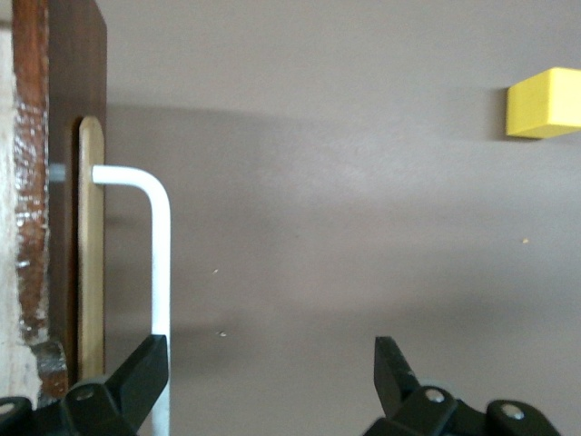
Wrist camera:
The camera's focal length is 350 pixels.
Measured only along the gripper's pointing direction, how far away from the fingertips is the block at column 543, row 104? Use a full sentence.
Projected onto the approach axis, the distance from the fingertips to the block at column 543, row 104 comes to 16.7 centimeters.
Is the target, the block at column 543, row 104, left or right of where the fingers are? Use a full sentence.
To reach the block at column 543, row 104, the hand has to go right.
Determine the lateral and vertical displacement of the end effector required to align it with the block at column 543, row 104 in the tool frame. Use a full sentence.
The alignment correction needed for the block at column 543, row 104 in the gripper's frame is 23.7 centimeters to the right and 15.5 centimeters up.
